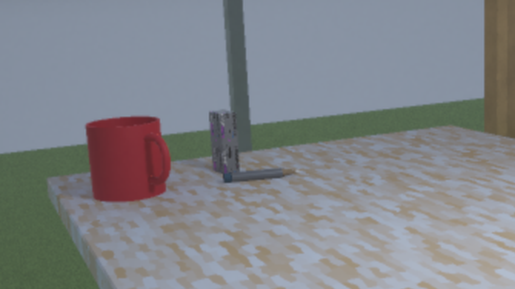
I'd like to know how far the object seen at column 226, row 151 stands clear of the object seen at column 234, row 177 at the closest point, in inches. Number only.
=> 1.7
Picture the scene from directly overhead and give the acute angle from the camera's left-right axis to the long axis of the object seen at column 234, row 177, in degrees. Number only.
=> 9
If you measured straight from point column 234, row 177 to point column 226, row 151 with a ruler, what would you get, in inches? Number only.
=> 2.5
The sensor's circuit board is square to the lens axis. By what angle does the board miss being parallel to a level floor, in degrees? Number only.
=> 80
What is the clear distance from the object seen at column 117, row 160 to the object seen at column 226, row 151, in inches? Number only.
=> 3.6
